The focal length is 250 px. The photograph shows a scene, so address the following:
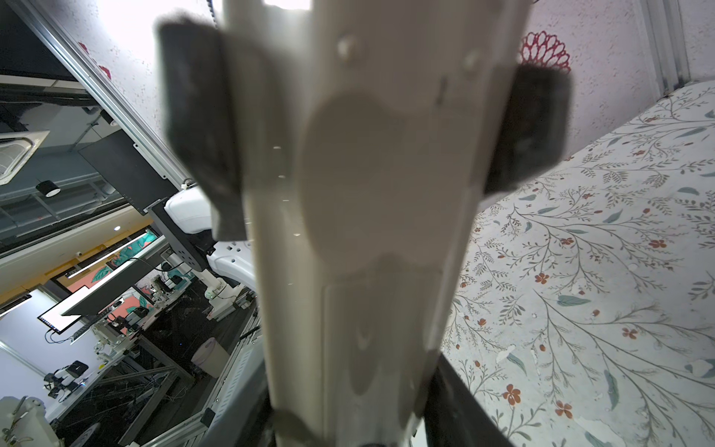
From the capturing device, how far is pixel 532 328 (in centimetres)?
32.1

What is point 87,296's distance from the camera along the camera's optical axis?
0.599 meters

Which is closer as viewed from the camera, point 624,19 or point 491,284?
point 491,284

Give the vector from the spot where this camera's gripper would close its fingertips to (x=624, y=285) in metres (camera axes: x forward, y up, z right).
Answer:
(0.201, -0.026, 0.321)

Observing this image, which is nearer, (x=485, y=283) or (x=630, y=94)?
(x=485, y=283)

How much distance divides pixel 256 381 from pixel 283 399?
0.042 ft

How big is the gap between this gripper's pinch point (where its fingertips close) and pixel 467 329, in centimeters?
34.7

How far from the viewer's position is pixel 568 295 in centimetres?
32.6

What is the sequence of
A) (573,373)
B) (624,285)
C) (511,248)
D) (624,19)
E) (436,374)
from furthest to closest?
1. (624,19)
2. (511,248)
3. (624,285)
4. (573,373)
5. (436,374)

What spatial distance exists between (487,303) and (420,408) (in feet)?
1.214

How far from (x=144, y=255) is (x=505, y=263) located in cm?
87.2

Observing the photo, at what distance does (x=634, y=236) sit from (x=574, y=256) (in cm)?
6.7

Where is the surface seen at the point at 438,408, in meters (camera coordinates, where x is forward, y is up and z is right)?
(0.073, -0.053, 0.025)

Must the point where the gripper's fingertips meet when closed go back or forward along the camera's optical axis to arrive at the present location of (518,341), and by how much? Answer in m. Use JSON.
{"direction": "forward", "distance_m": 0.225}

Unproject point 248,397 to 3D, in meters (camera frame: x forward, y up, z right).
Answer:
(0.068, -0.046, -0.029)

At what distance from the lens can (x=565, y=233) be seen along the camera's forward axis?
39.9 cm

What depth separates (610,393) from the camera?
0.236 meters

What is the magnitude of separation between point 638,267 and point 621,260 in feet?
0.059

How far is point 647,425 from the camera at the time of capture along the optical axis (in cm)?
21.0

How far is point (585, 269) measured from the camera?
338 mm

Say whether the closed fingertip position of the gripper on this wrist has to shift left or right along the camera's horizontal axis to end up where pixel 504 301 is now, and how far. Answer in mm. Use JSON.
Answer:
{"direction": "right", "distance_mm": 226}

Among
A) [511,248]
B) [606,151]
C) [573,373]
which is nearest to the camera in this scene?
[573,373]

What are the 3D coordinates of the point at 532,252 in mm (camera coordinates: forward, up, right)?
(409, -54, 291)

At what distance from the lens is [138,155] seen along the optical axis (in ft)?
2.361

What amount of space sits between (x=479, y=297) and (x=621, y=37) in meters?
0.611

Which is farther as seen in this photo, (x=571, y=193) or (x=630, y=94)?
(x=630, y=94)

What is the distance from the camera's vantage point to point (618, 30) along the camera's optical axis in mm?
522
